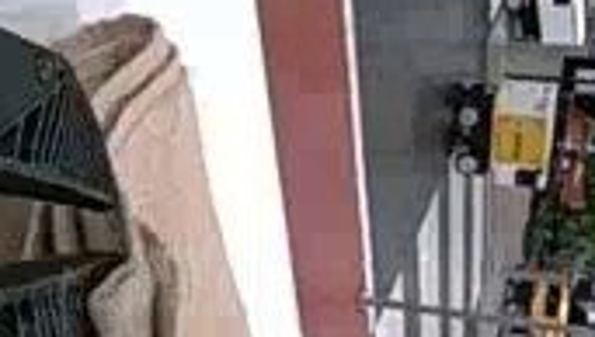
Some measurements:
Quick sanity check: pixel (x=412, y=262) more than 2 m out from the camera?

yes

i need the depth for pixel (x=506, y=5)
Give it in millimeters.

About 7131 mm.

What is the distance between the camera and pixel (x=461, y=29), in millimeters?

Estimated at 5426 mm.

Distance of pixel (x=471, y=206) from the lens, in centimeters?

Around 624.8 cm.

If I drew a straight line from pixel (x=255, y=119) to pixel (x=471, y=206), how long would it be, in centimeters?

About 597.8 cm apart.

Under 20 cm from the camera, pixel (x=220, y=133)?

no

